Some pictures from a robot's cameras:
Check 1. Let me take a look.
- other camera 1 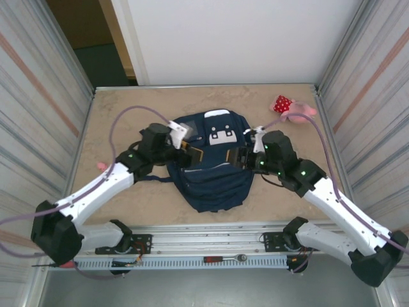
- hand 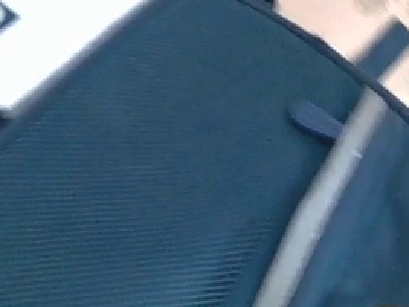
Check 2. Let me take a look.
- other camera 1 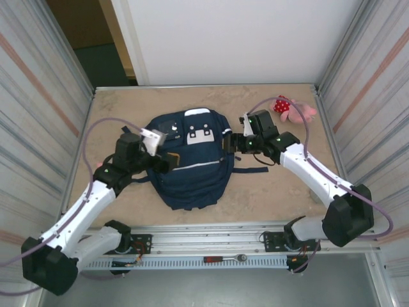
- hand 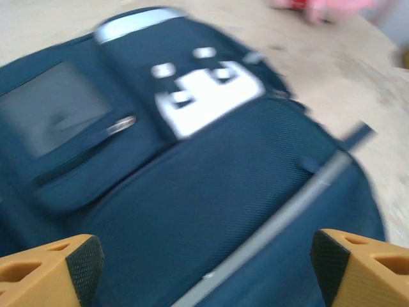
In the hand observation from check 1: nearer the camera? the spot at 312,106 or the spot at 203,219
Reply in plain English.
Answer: The nearer one is the spot at 203,219.
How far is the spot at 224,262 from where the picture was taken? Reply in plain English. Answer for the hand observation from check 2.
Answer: 18.6 cm or so.
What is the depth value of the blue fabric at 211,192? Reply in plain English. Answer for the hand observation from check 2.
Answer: 20.7 cm.
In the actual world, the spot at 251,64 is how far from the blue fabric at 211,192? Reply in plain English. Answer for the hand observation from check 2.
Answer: I get 17.6 cm.
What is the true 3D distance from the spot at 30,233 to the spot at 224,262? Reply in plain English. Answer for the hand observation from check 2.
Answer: The distance is about 15.3 cm.
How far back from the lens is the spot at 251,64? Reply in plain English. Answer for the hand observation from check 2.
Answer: Its depth is about 30.2 cm.
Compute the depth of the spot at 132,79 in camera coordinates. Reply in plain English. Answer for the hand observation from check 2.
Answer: The spot at 132,79 sits about 26.3 cm away.
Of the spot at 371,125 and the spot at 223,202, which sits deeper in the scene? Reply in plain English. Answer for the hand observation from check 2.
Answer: I think the spot at 371,125.
